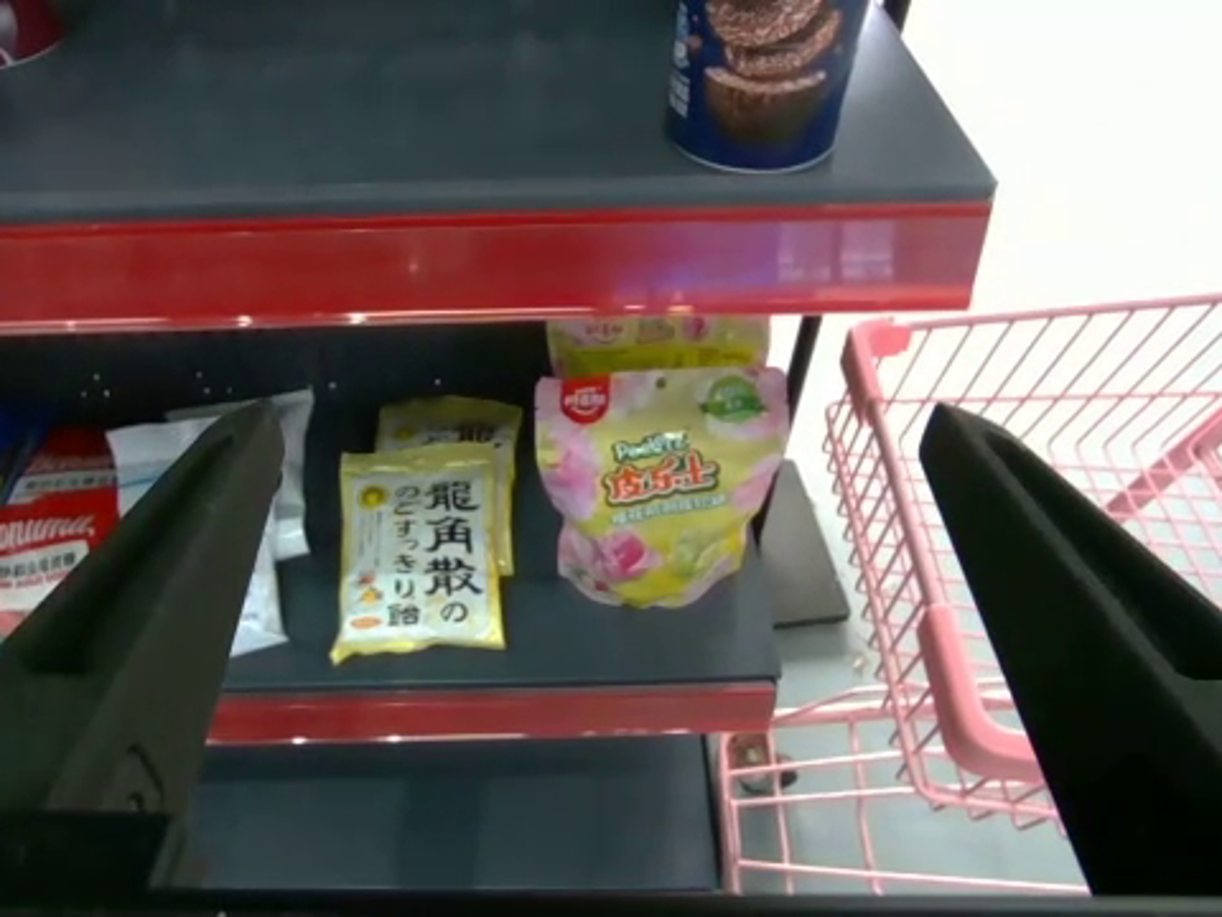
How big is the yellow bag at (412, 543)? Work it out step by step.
True span ≈ 17.5 cm
Opposite edges: (408, 448), (417, 649)
Apparent span = √((417 - 408)² + (649 - 448)²) = 201 px
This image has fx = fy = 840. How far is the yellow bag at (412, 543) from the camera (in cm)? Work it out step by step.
Depth = focal length · true span / apparent span = 840 · 17.5 / 201 = 73.1 cm
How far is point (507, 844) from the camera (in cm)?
94.3
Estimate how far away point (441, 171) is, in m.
0.313
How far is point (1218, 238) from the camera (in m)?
1.657
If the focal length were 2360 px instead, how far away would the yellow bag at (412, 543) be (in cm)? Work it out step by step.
Depth = focal length · true span / apparent span = 2360 · 17.5 / 201 = 205.5 cm
